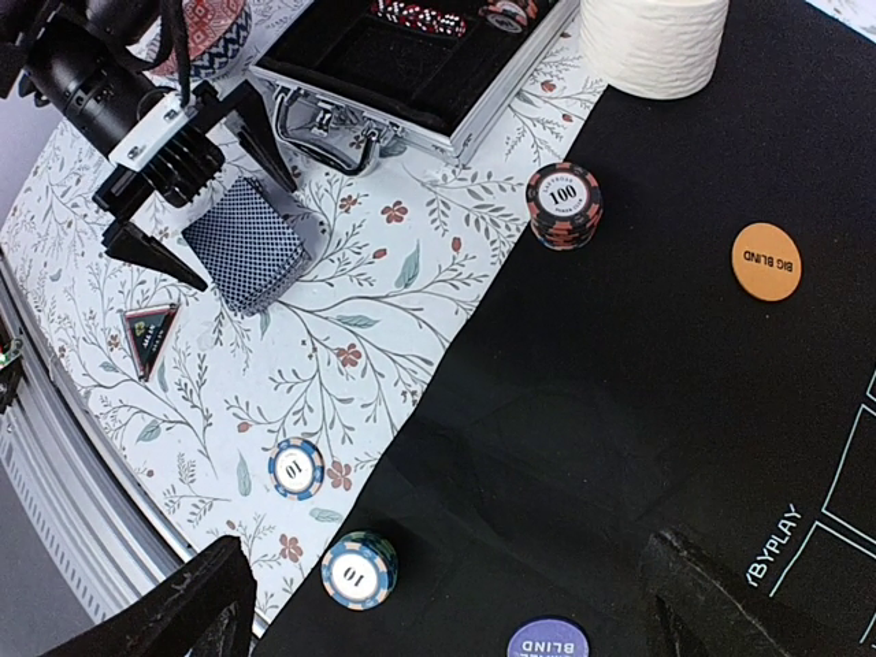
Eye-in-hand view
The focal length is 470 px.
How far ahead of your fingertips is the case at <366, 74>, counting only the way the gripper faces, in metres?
About 0.306 metres along the axis.

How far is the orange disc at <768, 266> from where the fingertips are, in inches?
Estimated at 9.9 inches.

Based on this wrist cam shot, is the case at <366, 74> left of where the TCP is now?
Yes

